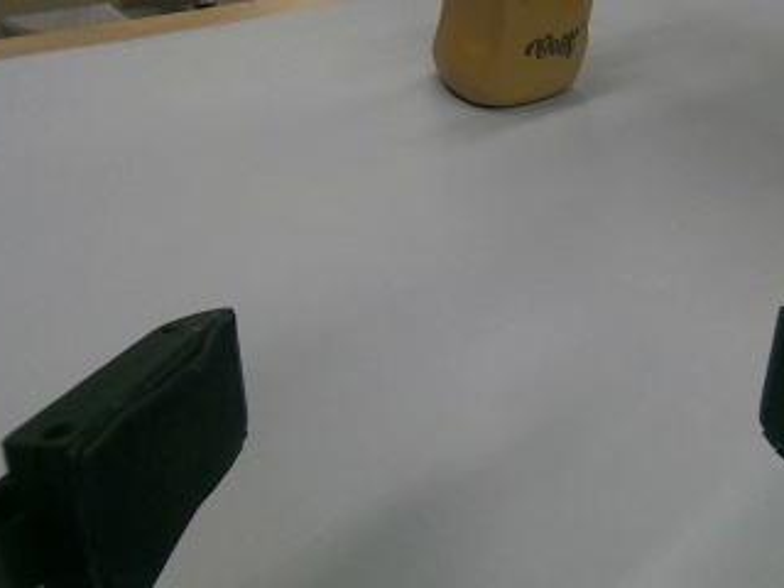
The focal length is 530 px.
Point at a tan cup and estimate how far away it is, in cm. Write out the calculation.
Position in the image: (508, 50)
Edge pixels: (434, 52), (584, 52)
Apparent size = 584 - 434 = 150 px
Real size ~ 8.1 cm
Depth = focal length * real size / apparent size = 530 * 8.1 / 150 = 28.6 cm
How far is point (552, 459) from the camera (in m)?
0.150
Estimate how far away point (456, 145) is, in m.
0.262
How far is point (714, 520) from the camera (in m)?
0.140
